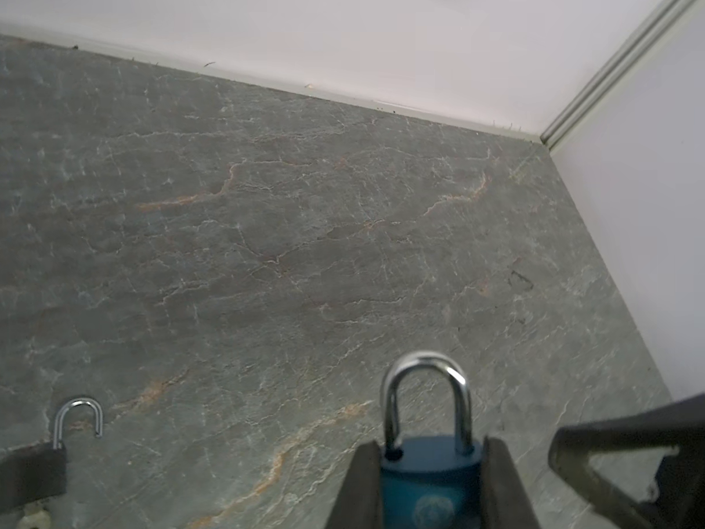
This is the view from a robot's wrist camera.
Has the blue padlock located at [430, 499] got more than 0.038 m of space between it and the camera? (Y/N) Y
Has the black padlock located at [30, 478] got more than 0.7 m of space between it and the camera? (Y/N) N
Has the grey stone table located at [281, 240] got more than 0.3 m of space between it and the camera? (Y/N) Y
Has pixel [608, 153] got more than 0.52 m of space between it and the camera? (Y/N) Y
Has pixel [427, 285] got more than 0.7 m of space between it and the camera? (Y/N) N
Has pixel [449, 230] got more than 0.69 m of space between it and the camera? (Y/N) N
